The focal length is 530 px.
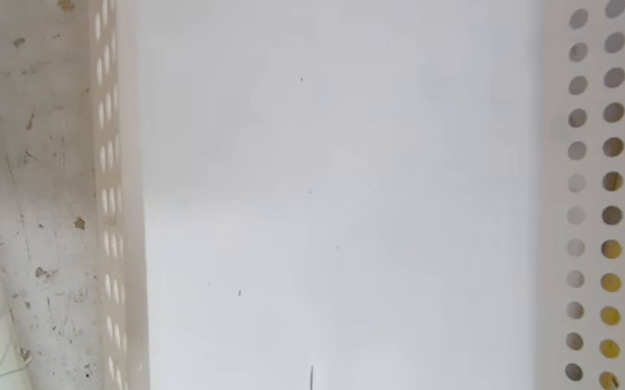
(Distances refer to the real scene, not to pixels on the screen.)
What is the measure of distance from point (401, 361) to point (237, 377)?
88 mm

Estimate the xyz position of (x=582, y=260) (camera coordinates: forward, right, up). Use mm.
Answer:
(301, 120, -31)

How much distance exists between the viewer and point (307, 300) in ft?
0.83

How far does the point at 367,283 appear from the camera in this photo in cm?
27.2

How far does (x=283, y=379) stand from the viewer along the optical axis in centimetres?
24.6

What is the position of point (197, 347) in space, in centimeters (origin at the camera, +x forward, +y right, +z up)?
(22.3, -4.9, -6.2)

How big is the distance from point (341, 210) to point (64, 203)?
0.424 feet

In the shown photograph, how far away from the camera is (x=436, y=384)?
0.966 ft

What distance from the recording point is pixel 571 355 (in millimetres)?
306

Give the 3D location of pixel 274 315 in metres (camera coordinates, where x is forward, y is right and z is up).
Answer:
(0.245, -0.018, -0.051)

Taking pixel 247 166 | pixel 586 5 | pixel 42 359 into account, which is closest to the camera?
pixel 42 359

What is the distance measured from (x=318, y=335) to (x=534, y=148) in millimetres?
151

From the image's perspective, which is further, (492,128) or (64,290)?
(492,128)

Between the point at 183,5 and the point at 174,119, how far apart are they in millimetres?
45

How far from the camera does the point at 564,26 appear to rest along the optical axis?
30.8cm

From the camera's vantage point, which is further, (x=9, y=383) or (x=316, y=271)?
(x=316, y=271)

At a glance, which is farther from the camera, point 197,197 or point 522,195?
point 522,195

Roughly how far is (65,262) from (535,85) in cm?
25.4

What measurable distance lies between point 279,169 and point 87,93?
91 mm

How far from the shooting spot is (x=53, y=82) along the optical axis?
19.1 centimetres

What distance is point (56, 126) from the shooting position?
191 millimetres

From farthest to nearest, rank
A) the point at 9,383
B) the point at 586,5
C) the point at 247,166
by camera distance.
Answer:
the point at 586,5, the point at 247,166, the point at 9,383

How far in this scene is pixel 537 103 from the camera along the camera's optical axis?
0.33 m
